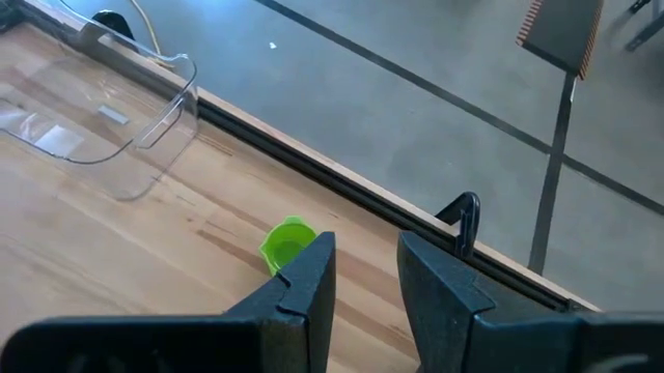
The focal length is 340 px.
The spot at pixel [121, 255] appears at a camera distance of 37.6 centimeters.
The distance between the lens and the spot at pixel [301, 232] is 40.2 centimeters.
Depth comparison of the spot at pixel [118, 230] and the spot at pixel [591, 282]: the farther is the spot at pixel [591, 282].
